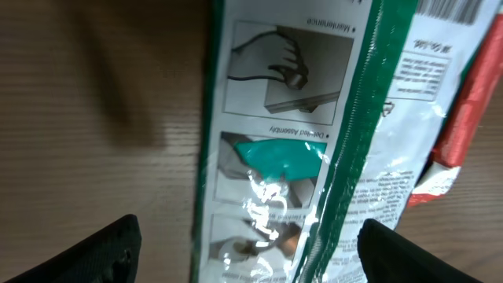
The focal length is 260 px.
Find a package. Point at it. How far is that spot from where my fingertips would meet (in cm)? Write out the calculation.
Where the fingertips would meet: pixel (251, 232), depth ≈ 9.5 cm
Package: pixel (304, 55), depth ≈ 10.8 cm
Ahead = object depth - fingertip depth = 10.8 - 9.5 = 1.3 cm
Right of the fingertips ≈ 2.3 cm
Down from the fingertips ≈ -7.0 cm
Straight-line distance = √(ahead² + right² + down²) = √(1.3² + 2.3² + (-7.0)²) = 7.5 cm
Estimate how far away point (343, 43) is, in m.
0.11
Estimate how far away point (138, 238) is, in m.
0.09
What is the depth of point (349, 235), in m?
0.16
